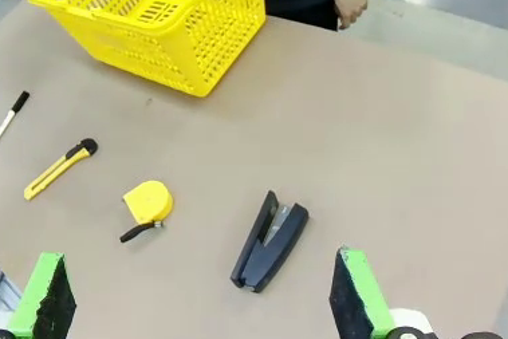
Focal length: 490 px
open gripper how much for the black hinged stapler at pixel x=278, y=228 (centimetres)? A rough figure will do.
5 centimetres.
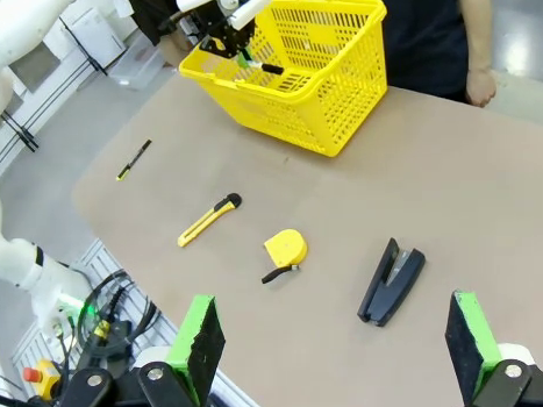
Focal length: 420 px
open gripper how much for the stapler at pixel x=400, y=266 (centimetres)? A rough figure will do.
5 centimetres.
